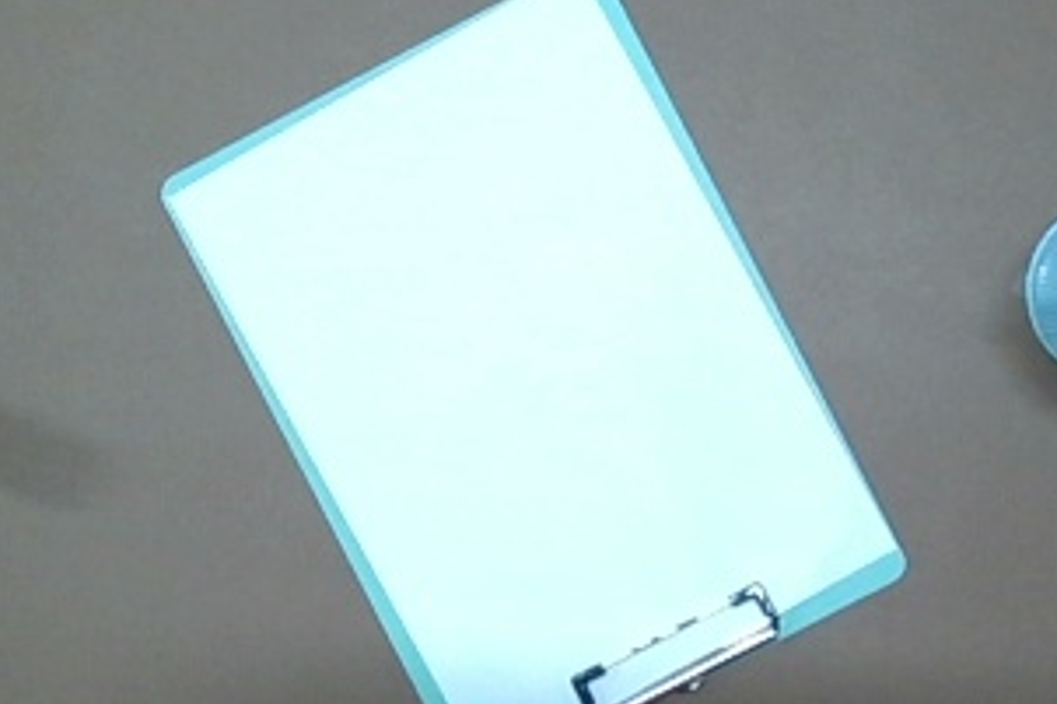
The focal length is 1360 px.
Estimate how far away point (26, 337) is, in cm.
61.2
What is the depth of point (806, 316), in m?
0.602
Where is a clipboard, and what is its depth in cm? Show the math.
Location: (509, 330)
Opposite edges: (375, 72), (694, 683)
Span in the image = sqrt((694 - 375)**2 + (683 - 72)**2) = 689 px
Actual span ~ 30.7 cm
Depth = focal length * actual span / span in the image = 1360 * 30.7 / 689 = 60.6 cm
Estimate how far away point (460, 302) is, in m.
0.605
